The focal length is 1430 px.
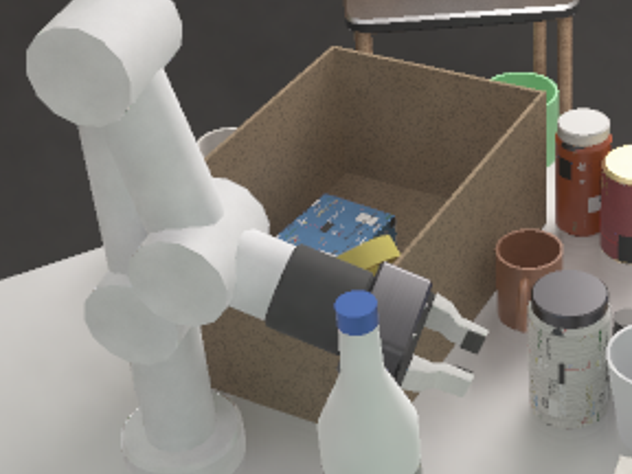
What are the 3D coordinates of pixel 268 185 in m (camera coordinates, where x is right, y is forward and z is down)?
(-0.050, 1.549, -0.056)

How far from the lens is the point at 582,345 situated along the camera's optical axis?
4.104 feet

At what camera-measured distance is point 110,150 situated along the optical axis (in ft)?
3.652

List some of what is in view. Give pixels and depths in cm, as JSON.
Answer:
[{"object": "jar", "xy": [580, 170], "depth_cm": 149.5}, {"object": "mug", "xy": [521, 279], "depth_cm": 139.5}]

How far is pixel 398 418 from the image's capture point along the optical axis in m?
1.058

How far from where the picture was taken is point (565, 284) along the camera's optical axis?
4.178 ft

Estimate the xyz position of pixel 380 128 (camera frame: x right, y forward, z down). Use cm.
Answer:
(7.4, 162.7, -12.3)

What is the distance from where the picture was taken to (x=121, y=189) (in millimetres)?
1135

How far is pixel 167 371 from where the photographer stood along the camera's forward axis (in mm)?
1246

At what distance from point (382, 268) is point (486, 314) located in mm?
326

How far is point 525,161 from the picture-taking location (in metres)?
1.478

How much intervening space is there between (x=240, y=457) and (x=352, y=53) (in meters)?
0.494

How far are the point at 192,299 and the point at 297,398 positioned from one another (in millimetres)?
246

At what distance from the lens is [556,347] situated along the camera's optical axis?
125.7cm
